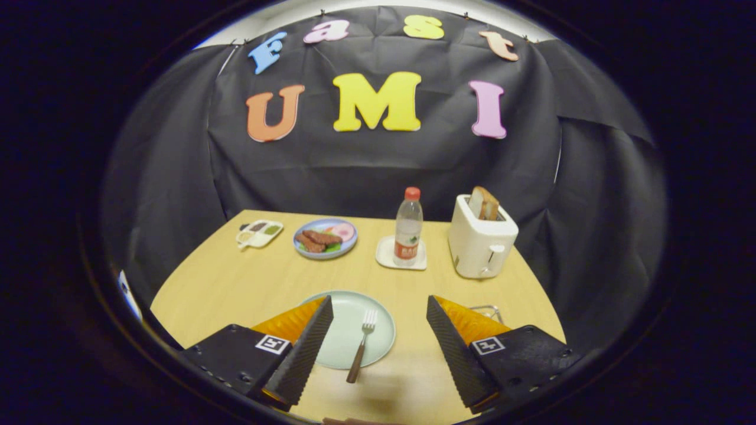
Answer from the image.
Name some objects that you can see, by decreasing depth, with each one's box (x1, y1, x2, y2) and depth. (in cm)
1. colourful foam letter: [246, 84, 305, 142]; 67.1 cm
2. blue plate: [292, 218, 358, 260]; 64.8 cm
3. colourful foam letter: [469, 80, 507, 139]; 60.0 cm
4. colourful foam letter: [333, 71, 421, 132]; 59.7 cm
5. white square plate: [376, 235, 427, 270]; 55.4 cm
6. brown meat: [302, 230, 343, 245]; 54.6 cm
7. bread slice: [468, 186, 499, 221]; 41.8 cm
8. plastic bottle: [393, 187, 423, 267]; 40.4 cm
9. white toaster: [448, 194, 519, 279]; 36.8 cm
10. fork: [346, 310, 377, 383]; 32.4 cm
11. light green plate: [302, 290, 396, 370]; 25.6 cm

